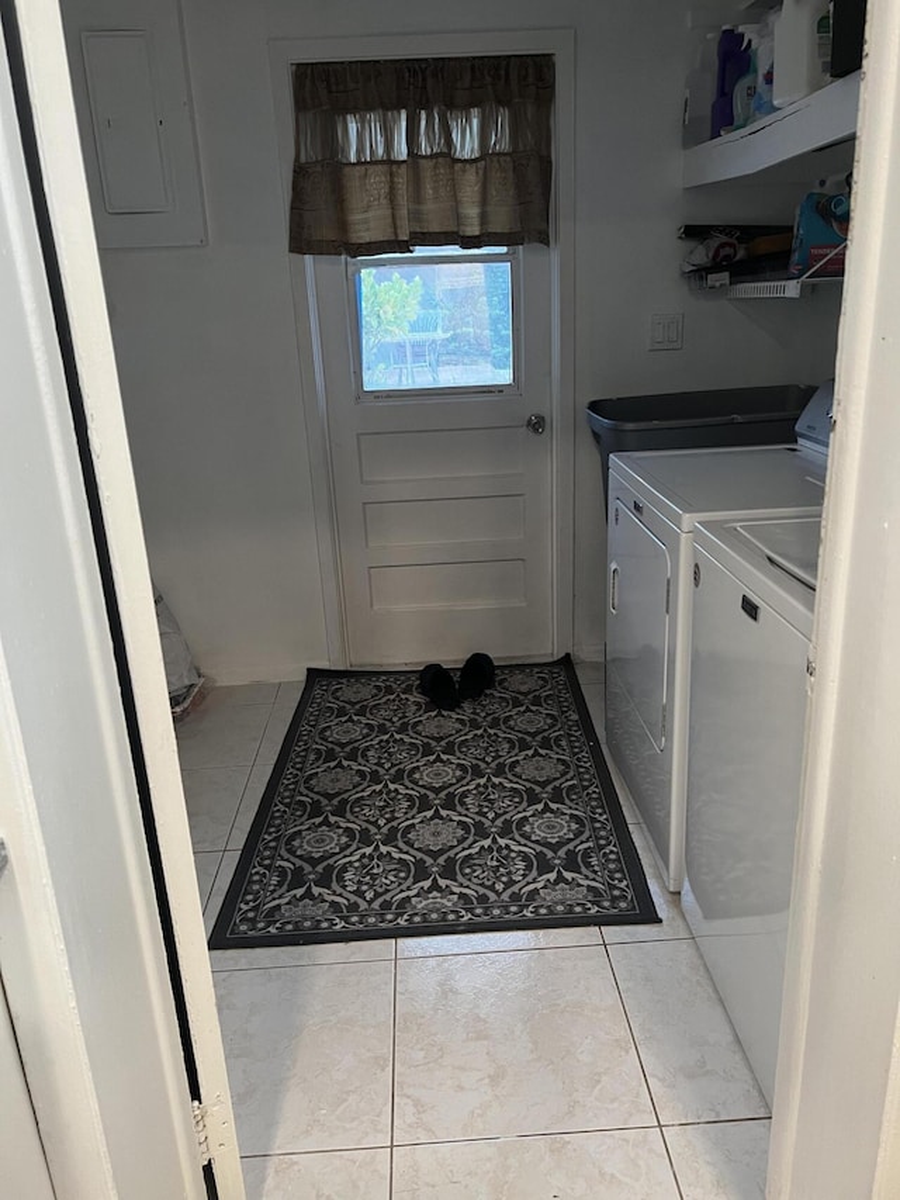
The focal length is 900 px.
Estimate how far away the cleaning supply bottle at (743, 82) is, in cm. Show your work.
Endpoints: (749, 45), (741, 128)
True span ≈ 22.6 cm
Span in the image = √((749 − 741)² + (128 − 45)²) = 83 px
Depth = focal length × true span / span in the image = 900 × 22.6 / 83 = 245.1 cm
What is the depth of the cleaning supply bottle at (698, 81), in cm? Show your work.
Endpoints: (704, 33), (695, 146)
True span ≈ 34.4 cm
Span in the image = √((704 − 695)² + (146 − 33)²) = 113 px
Depth = focal length × true span / span in the image = 900 × 34.4 / 113 = 274.0 cm
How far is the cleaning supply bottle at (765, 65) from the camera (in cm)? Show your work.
Endpoints: (766, 15), (764, 117)
True span ≈ 25.3 cm
Span in the image = √((766 − 764)² + (117 − 15)²) = 102 px
Depth = focal length × true span / span in the image = 900 × 25.3 / 102 = 223.2 cm
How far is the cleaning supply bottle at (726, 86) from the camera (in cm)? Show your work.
Endpoints: (732, 27), (723, 133)
True span ≈ 29.4 cm
Span in the image = √((732 − 723)² + (133 − 27)²) = 106 px
Depth = focal length × true span / span in the image = 900 × 29.4 / 106 = 249.6 cm
